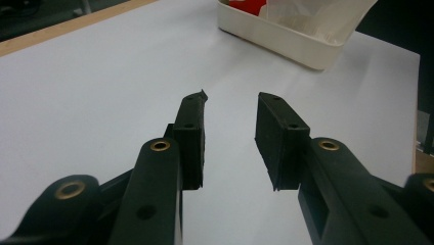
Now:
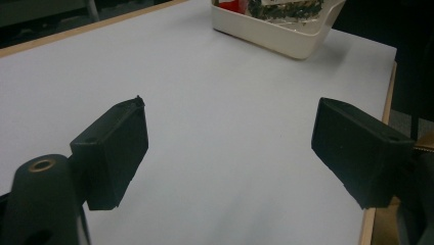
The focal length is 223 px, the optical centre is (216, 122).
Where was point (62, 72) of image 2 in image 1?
[43, 90]
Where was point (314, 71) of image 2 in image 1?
[335, 86]
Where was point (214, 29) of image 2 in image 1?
[220, 28]
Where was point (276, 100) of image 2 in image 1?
hidden
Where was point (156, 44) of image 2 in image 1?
[154, 48]
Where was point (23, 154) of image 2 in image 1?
out of view
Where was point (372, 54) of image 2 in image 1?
[395, 62]
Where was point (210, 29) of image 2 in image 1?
[215, 28]
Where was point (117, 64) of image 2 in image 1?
[108, 78]
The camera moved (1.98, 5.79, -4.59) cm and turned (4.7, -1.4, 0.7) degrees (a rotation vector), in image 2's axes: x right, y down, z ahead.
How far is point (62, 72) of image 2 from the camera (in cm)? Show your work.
Same point in image 1: (43, 90)
Lens distortion: small
Without the rotation = (43, 90) rotated by (-4.7, 1.4, -0.7) degrees = (53, 111)
Disparity in y = 111 - 72 = 39 px
Pixels from centre = 111 - 122 = -11 px
Depth = (focal length × move down - pixels from centre × move ahead) / disparity = (223 × 5.79 - (-11) × (-4.59)) / 39 = (1291.17 - 50.49) / 39 = 1240.68 / 39 = 31.8 cm
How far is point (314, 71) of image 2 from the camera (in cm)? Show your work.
Same point in image 1: (335, 86)
Lens distortion: small
Without the rotation = (335, 86) rotated by (-4.7, 1.4, -0.7) degrees = (341, 103)
Disparity in y = 103 - 71 = 32 px
Pixels from centre = 103 - 122 = -19 px
Depth = (focal length × move down - pixels from centre × move ahead) / disparity = (223 × 5.79 - (-19) × (-4.59)) / 32 = (1291.17 - 87.21) / 32 = 1203.96 / 32 = 37.6 cm
